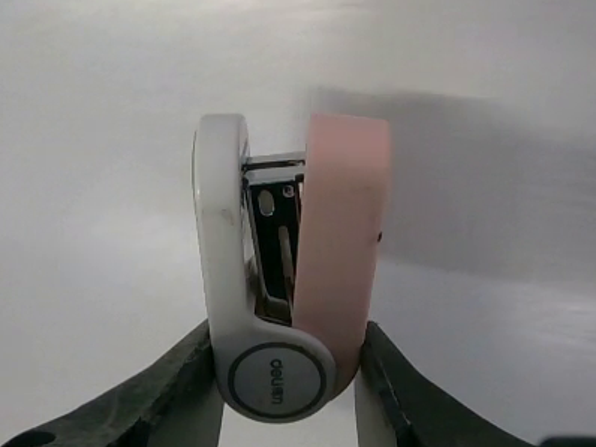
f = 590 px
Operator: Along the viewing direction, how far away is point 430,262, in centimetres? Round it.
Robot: Roughly 16 centimetres.
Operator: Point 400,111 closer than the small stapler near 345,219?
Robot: Nope.
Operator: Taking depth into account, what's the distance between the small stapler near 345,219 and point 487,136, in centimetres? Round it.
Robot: Roughly 6 centimetres.
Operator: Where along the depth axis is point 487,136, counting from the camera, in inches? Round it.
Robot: Roughly 6 inches.
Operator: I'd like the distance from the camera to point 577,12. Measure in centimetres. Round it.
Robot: Roughly 13 centimetres.
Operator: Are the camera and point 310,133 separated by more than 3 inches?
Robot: Yep.
